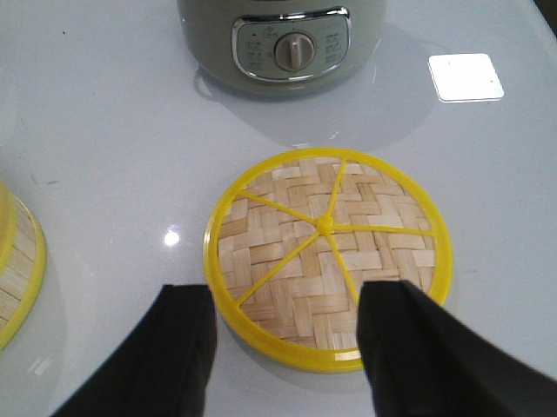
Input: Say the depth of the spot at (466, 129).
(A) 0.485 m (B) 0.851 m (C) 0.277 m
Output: A
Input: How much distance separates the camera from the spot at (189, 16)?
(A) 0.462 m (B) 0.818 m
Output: A
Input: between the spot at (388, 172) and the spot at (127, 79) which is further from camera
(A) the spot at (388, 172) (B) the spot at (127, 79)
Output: B
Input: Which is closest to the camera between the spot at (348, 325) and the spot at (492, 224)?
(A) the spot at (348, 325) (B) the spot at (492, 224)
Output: A
